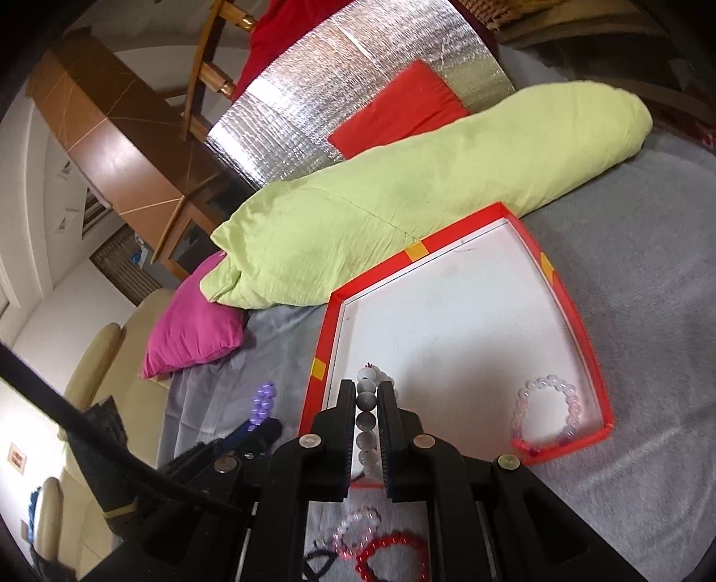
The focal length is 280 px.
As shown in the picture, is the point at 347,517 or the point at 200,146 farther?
the point at 200,146

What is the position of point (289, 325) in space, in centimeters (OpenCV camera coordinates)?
(-14.9, 1.9, 54.4)

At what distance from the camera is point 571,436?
0.397ft

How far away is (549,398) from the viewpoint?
147mm

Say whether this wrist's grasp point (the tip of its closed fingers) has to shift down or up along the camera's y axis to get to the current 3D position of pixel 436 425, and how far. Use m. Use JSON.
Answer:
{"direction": "down", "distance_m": 0.049}

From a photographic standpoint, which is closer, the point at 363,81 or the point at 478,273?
the point at 478,273

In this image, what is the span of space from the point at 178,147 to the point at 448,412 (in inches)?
49.26

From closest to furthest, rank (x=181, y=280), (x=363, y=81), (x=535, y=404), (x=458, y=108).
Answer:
(x=535, y=404) → (x=458, y=108) → (x=363, y=81) → (x=181, y=280)

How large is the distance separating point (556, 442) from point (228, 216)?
109.8 centimetres

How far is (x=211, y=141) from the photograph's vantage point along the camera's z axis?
78.8 cm

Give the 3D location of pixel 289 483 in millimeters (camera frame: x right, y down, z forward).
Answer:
(-20, 45, 62)

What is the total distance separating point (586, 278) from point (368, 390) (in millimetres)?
208

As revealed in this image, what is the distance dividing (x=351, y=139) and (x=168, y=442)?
3.400ft

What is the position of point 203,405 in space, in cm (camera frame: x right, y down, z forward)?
(-40.6, 22.8, 59.1)

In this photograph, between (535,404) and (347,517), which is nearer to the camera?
(535,404)

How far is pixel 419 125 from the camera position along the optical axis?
0.616 meters

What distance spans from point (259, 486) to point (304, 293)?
396 mm

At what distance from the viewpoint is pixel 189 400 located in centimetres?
59.1

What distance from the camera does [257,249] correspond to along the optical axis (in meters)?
0.443

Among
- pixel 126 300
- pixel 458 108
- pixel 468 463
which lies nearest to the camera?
pixel 468 463

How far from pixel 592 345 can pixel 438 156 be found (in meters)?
0.277

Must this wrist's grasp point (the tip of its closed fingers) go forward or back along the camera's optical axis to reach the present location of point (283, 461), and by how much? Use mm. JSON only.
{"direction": "back", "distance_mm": 58}

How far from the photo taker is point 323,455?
0.079 m

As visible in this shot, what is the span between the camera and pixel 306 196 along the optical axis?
0.397m

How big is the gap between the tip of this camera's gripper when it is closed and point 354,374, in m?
0.175

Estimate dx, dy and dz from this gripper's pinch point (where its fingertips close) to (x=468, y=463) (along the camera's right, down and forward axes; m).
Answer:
(0.032, 0.010, -0.055)

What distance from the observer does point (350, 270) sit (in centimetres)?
40.5
